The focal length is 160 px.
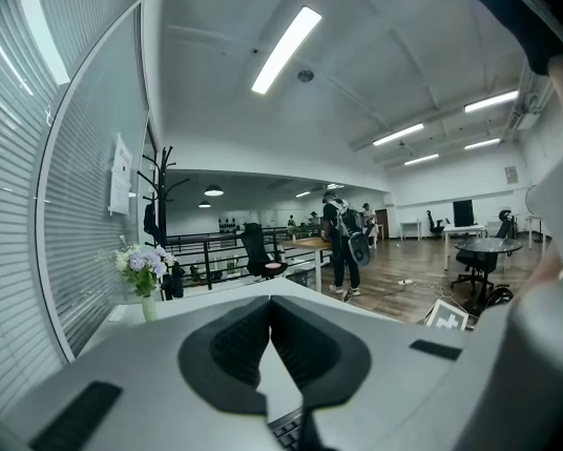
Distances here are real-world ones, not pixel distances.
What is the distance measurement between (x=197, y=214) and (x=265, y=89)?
150.76 inches

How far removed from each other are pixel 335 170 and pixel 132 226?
4.32 metres

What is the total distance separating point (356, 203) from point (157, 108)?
5717mm

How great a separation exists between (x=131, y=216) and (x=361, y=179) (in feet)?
18.11

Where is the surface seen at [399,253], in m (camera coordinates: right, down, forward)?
(3.210, 0.781, 3.793)

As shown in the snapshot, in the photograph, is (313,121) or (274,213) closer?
(313,121)

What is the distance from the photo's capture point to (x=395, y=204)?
521.4cm

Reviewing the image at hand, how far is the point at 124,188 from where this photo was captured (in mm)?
745

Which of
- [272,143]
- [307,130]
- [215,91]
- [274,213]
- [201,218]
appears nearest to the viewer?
[215,91]

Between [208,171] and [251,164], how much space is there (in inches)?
31.76

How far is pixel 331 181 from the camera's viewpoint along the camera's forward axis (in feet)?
12.96

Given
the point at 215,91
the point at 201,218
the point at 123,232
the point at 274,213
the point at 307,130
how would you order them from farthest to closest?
the point at 274,213 > the point at 201,218 > the point at 307,130 > the point at 215,91 > the point at 123,232

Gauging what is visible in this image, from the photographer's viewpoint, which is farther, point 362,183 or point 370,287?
point 362,183

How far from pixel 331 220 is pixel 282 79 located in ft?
8.18

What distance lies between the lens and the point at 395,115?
9.940ft

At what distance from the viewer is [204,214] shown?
441.1 cm

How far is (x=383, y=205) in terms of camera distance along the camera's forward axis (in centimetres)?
548.5

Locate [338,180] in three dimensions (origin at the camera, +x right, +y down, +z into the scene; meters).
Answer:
(1.560, -1.211, 4.100)

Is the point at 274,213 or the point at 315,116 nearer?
the point at 315,116

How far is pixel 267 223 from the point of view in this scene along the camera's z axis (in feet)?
16.49

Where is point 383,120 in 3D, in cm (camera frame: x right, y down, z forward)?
(261.2, -258.1, 317.1)

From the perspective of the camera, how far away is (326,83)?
2247 mm

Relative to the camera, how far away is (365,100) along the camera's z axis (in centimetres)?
265.4
